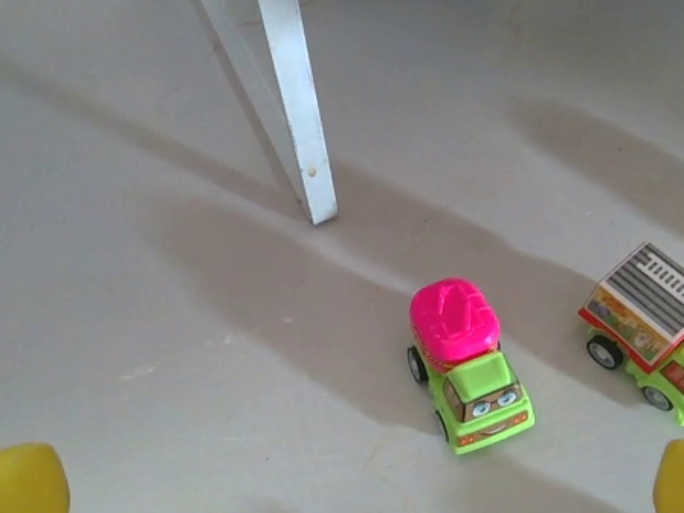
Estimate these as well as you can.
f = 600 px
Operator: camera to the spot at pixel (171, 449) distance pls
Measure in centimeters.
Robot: about 21.2 cm
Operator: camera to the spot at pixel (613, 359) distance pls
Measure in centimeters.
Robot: about 20.6 cm
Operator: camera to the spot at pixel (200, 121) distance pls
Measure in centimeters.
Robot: about 29.7 cm
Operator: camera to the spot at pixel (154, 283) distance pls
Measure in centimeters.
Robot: about 24.9 cm
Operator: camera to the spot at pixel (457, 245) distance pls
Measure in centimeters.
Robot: about 24.7 cm
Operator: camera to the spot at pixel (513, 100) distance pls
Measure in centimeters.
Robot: about 28.8 cm
